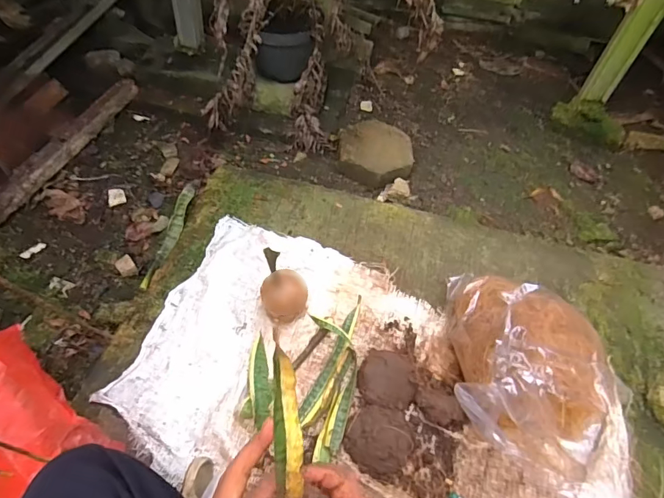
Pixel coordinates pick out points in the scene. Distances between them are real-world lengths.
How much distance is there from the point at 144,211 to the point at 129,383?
0.43 m

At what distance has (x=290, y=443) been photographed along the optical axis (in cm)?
29.3

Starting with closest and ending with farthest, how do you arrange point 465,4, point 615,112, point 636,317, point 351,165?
point 636,317 < point 351,165 < point 615,112 < point 465,4

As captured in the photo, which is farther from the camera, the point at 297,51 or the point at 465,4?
the point at 465,4

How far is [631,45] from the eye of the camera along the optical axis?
1.21 metres

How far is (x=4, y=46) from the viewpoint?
1.47 m

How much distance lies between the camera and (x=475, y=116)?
4.785 feet

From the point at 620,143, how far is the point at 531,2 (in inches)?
33.15

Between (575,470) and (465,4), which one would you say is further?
(465,4)

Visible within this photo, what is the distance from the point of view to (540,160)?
1317mm

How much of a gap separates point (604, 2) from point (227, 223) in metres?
1.75

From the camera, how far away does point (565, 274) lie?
102.6cm

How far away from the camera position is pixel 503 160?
131.0cm

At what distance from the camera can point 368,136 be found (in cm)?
121.1

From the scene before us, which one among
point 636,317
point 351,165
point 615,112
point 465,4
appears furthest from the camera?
point 465,4

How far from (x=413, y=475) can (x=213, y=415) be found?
1.121 feet

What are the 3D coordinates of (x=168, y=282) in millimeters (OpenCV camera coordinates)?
(-337, 69, 901)

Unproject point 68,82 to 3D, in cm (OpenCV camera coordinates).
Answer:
(-88.1, -55.4, 143.7)

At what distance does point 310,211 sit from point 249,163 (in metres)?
0.25

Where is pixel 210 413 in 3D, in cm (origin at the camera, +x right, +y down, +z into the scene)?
(-20.7, 27.9, 74.6)

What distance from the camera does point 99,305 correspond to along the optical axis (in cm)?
86.8

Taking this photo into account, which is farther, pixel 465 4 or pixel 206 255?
pixel 465 4

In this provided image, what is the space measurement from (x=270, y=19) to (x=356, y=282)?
736mm
